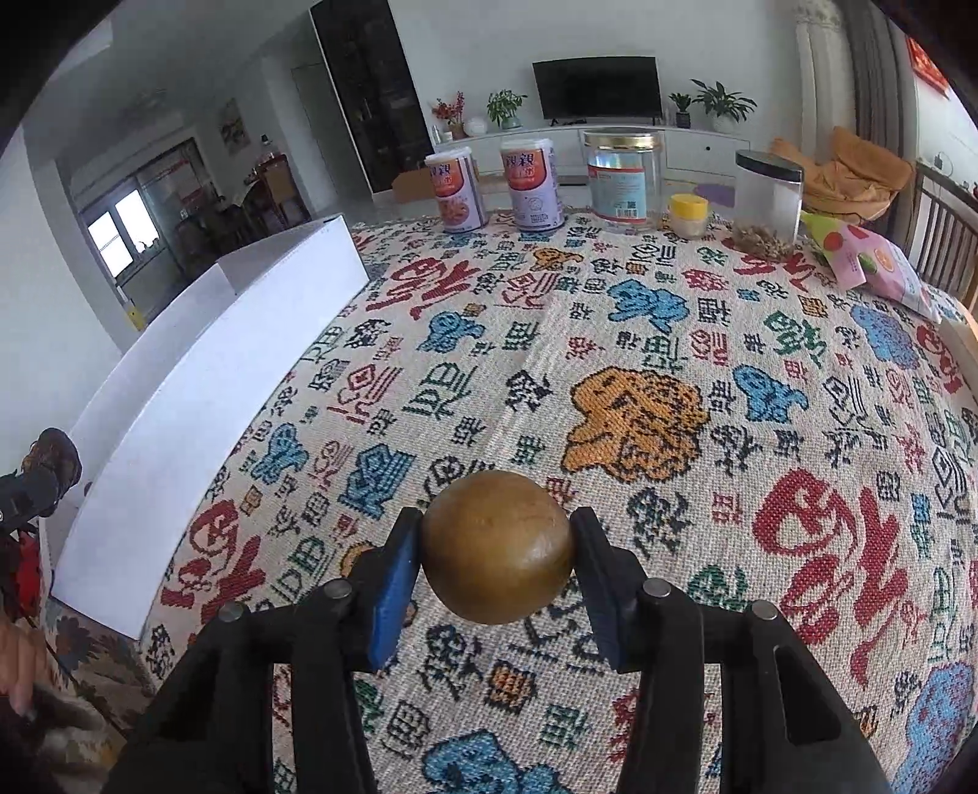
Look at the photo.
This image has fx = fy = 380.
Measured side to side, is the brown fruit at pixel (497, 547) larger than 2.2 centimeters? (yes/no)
Yes
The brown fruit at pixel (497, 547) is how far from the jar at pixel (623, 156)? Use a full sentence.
In the real scene, the jar at pixel (623, 156) and the brown fruit at pixel (497, 547) are separated by 42.5 centimeters, point to point.
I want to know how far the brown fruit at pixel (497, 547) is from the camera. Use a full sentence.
The camera is separated from the brown fruit at pixel (497, 547) by 9.2 centimeters.
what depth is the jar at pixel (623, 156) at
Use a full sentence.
From the lens, the jar at pixel (623, 156) is about 32.4 centimeters away.
